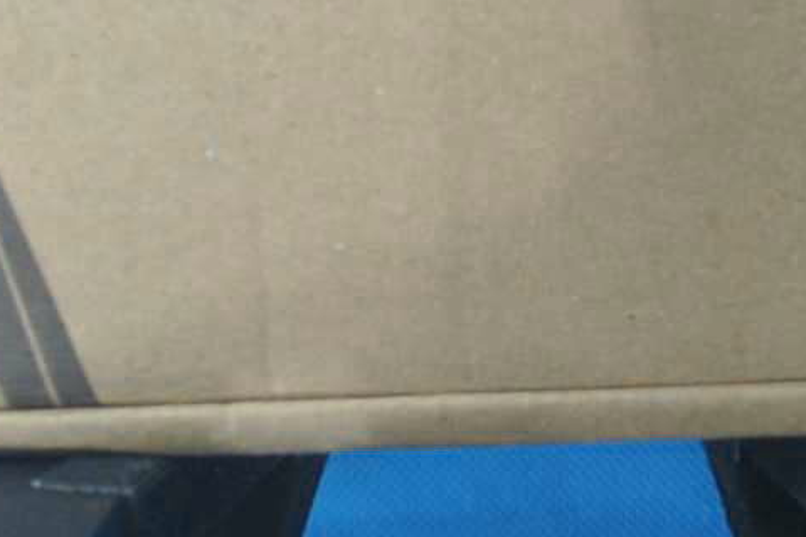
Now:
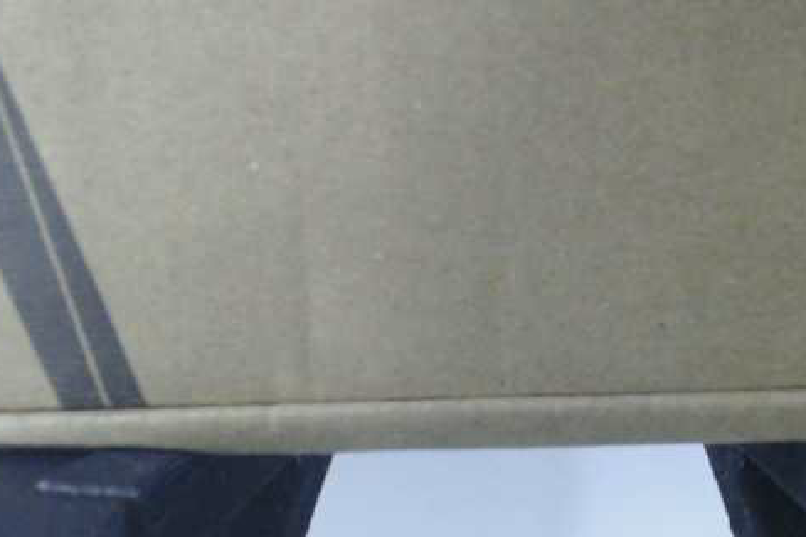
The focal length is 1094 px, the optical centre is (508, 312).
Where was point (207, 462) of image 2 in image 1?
on the gripper
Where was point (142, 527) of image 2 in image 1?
on the gripper
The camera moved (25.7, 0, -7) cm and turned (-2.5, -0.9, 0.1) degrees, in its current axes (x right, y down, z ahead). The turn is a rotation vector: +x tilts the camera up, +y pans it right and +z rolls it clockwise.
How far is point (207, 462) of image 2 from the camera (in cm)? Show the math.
In image 1: it moves with the camera, so can't triangulate
Estimated depth ~ 10.6 cm
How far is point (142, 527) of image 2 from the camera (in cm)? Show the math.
In image 1: it moves with the camera, so can't triangulate
Estimated depth ~ 9.3 cm
